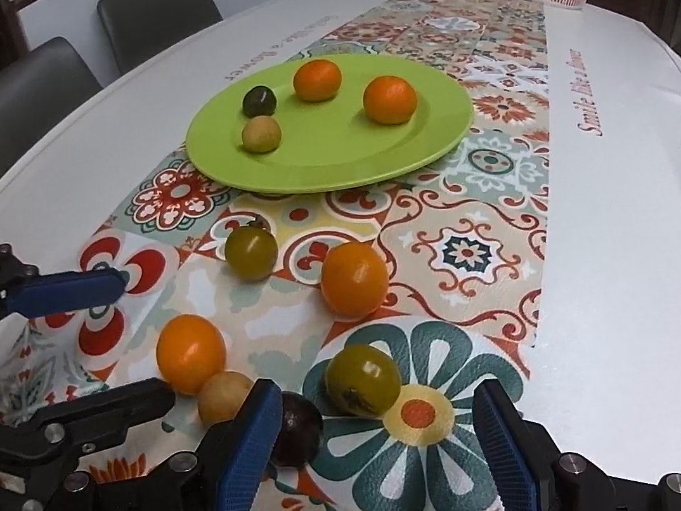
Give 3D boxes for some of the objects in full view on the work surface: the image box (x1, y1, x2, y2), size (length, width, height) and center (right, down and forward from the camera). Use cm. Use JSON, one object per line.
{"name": "green tomato", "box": [325, 344, 401, 418], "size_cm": [2.7, 2.3, 2.5], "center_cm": [0.9, 5.1, 14.4]}
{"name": "green tomato", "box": [224, 225, 278, 281], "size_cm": [2.5, 2.1, 2.5], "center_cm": [-4.4, 0.2, 19.5]}

